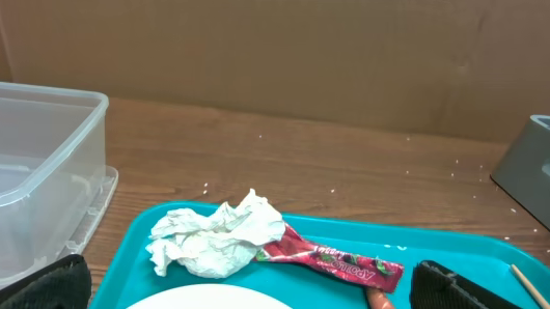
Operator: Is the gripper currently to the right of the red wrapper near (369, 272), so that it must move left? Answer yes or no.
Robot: No.
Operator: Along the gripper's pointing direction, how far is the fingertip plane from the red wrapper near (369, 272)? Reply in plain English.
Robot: Counting only the direction the gripper points, the red wrapper near (369, 272) is ahead of the jaw tips by 0.141 metres.
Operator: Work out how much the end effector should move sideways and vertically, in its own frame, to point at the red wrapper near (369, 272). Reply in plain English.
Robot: In the end effector's frame, pointing the fingers straight at the red wrapper near (369, 272) calls for a shift of 0.100 metres right and 0.142 metres down.
